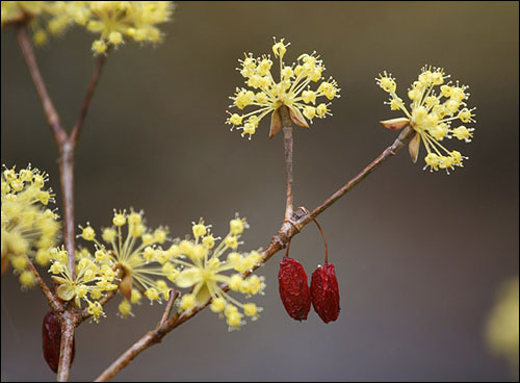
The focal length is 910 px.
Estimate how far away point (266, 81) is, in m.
0.20
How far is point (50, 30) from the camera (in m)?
0.24
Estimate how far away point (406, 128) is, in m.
0.20
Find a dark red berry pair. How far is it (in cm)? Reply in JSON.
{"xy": [306, 295], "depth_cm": 20.4}
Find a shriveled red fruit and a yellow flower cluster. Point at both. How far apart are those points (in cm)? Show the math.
Shriveled red fruit: at (293, 288), depth ≈ 20.3 cm
Yellow flower cluster: at (212, 272), depth ≈ 19.3 cm
Difference in the image plane ≈ 1.8 cm
Depth difference = 20.3 - 19.3 = 1.0 cm
Total distance = √(difference in the image plane² + depth difference²) = √(1.8² + 1.0²) = 2.1 cm
